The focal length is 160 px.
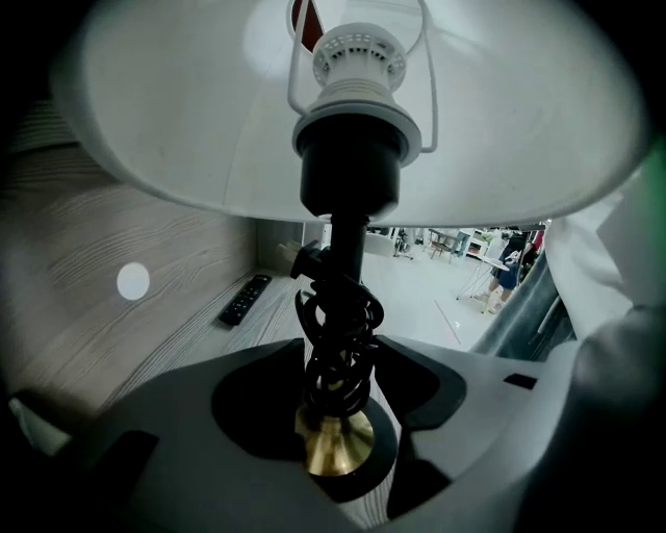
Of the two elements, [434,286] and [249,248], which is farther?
[434,286]

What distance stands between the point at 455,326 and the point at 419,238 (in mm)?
3297

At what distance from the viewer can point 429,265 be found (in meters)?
3.218

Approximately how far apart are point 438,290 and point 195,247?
2869 millimetres

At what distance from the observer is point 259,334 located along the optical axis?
240 millimetres

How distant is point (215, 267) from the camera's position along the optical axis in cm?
27.5

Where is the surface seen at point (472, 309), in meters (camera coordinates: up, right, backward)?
(-0.698, 2.139, -1.917)

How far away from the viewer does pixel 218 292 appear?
28.9 cm

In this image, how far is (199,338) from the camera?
194mm

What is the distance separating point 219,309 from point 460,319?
8.052 feet

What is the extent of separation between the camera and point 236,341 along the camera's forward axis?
215 millimetres

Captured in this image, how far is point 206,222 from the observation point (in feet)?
0.757

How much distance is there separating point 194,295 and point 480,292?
3771 millimetres

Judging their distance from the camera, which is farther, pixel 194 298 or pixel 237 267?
pixel 237 267

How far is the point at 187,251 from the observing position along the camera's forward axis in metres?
0.204

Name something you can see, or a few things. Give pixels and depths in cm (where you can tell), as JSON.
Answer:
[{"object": "black remote", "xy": [245, 298], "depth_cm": 28.4}, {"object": "white drum shade", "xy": [207, 125]}, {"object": "black stem", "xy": [338, 311]}]

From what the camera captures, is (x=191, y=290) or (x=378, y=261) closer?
(x=191, y=290)

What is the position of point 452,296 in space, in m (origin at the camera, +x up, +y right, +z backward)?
(-0.515, 1.917, -2.190)
